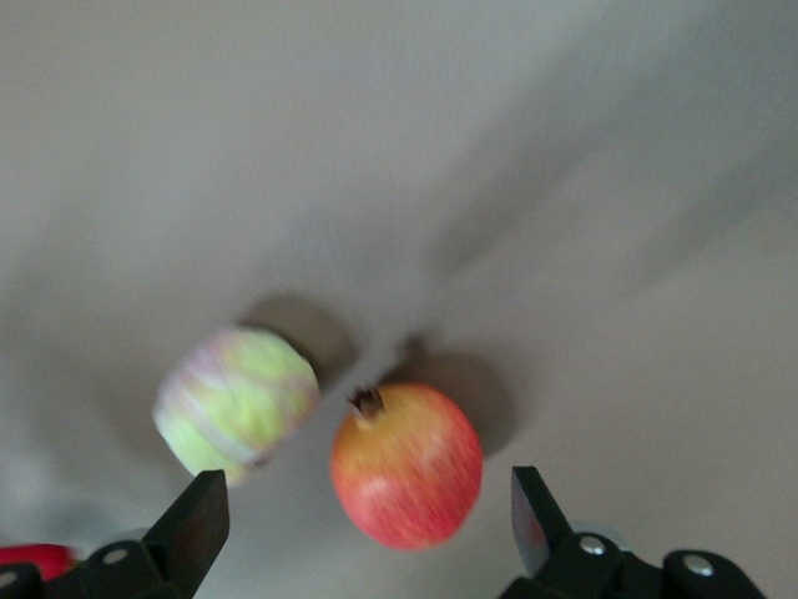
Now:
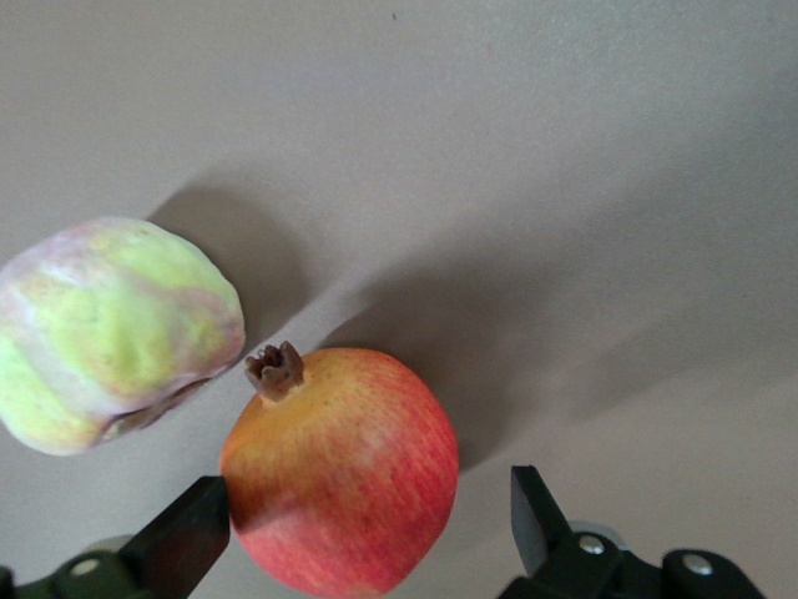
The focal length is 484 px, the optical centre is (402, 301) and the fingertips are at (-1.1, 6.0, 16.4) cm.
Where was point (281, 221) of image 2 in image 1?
[331, 311]
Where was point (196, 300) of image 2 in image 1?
[290, 382]
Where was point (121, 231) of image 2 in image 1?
[237, 346]
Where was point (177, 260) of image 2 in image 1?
[274, 358]
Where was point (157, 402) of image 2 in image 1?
[276, 449]
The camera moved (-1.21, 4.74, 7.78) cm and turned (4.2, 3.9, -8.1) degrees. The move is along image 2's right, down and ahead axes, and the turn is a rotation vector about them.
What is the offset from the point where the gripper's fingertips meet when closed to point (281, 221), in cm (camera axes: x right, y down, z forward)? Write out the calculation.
Match in image 1: (331, 311)
Lens distortion: small
Without the rotation = (331, 311) rotated by (-4.2, -3.9, 8.1) degrees = (293, 334)
Disparity in y = 334 - 221 = 113 px
Pixels from centre = 334 - 301 = 33 px
Depth = (focal length * move down - pixels from centre * move ahead) / disparity = (484 * 4.74 - 33 * 7.78) / 113 = (2294.16 - 256.74) / 113 = 2037.42 / 113 = 18.0 cm
Right of the camera = (x - centre x) * depth / focal length = (281 - 402) * 18.0 / 484 = -4.5 cm
Down from the camera = (y - centre y) * depth / focal length = (221 - 301) * 18.0 / 484 = -3.0 cm
Offset = (right, down, depth) - fingertips = (-4.5, -3.0, 18.0) - (-1.1, 6.0, 16.4) = (-3.4, -9.0, 1.6) cm
Between the fingers? no
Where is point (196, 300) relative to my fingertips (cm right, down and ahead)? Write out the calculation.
Match in image 1: (290, 382)
Lens distortion: small
Without the rotation = (290, 382) rotated by (-4.2, -3.9, 8.1) degrees = (240, 401)
Disparity in y = 401 - 300 = 101 px
Pixels from centre = 401 - 301 = 100 px
Depth = (focal length * move down - pixels from centre * move ahead) / disparity = (484 * 4.74 - 100 * 7.78) / 101 = (2294.16 - 778) / 101 = 1516.16 / 101 = 15.0 cm
Right of the camera = (x - centre x) * depth / focal length = (196 - 402) * 15.0 / 484 = -6.4 cm
Down from the camera = (y - centre y) * depth / focal length = (300 - 301) * 15.0 / 484 = 0.0 cm
Offset = (right, down, depth) - fingertips = (-6.4, 0.0, 15.0) - (-1.1, 6.0, 16.4) = (-5.3, -6.0, -1.4) cm
Between the fingers? no
